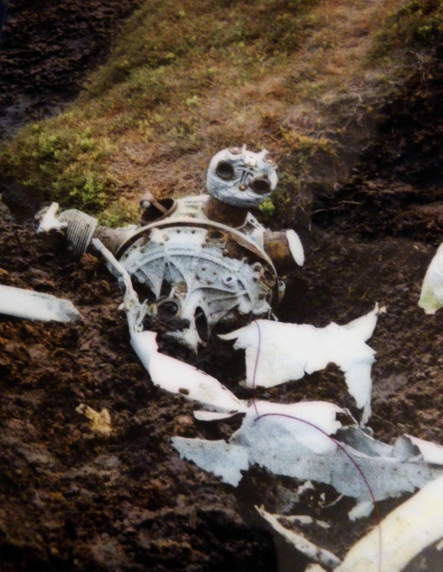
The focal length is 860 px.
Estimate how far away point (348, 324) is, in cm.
345.7
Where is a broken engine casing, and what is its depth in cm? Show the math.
Position in the image: (202, 273)
Endpoints: (126, 241), (275, 303)
Apparent size = sqrt((275 - 126)^2 + (303 - 241)^2) = 161 px
Physical size: about 64.1 cm
Depth = focal length * physical size / apparent size = 860 * 64.1 / 161 = 342.4 cm
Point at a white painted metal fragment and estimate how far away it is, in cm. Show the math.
Position in the image: (308, 353)
Endpoints: (219, 336), (374, 359)
Apparent size = sqrt((374 - 219)^2 + (359 - 336)^2) = 157 px
Physical size: about 59.7 cm
Depth = focal length * physical size / apparent size = 860 * 59.7 / 157 = 327.0 cm
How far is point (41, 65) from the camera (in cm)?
409.4
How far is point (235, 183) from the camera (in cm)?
346.5
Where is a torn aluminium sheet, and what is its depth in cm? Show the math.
Position in the image: (166, 364)
Endpoints: (92, 240), (229, 413)
Apparent size = sqrt((229 - 92)^2 + (413 - 240)^2) = 221 px
Physical size: about 81.5 cm
Depth = focal length * physical size / apparent size = 860 * 81.5 / 221 = 317.1 cm
